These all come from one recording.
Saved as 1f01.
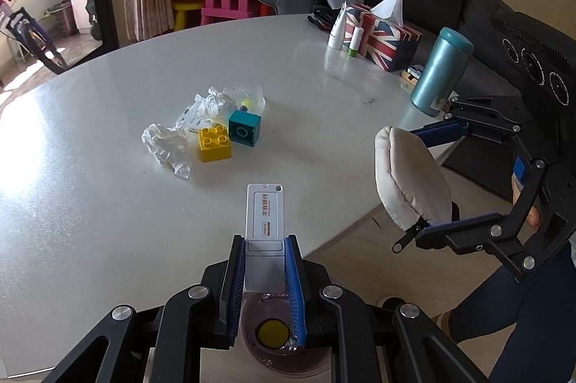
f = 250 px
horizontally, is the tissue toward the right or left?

left

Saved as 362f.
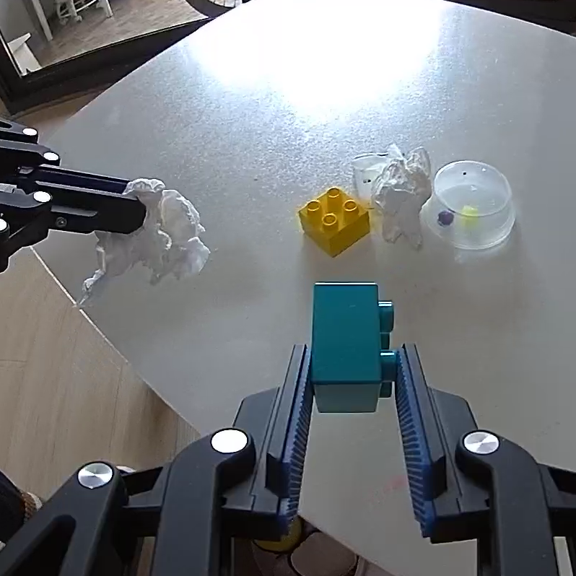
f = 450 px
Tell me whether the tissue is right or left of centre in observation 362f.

right

